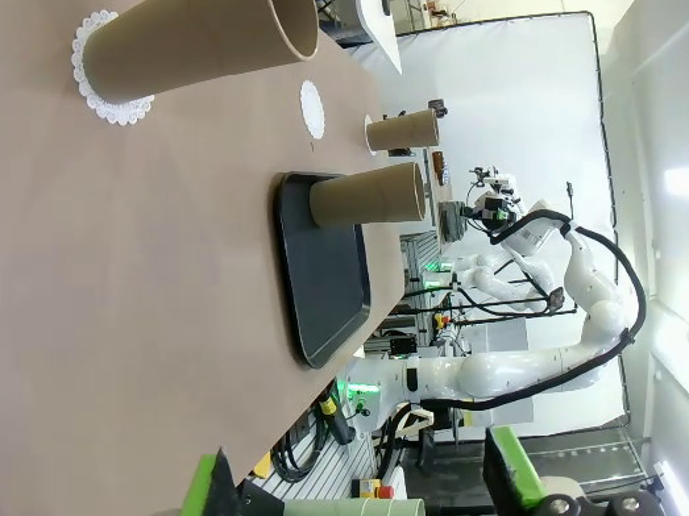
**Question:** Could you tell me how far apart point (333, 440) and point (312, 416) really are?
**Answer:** 12.1cm

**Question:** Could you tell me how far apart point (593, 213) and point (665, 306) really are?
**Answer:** 100.0cm

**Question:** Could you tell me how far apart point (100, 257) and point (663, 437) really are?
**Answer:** 455.0cm

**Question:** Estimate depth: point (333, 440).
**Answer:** 105.4cm

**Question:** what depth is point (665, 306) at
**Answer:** 330.5cm

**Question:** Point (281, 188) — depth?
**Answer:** 58.5cm

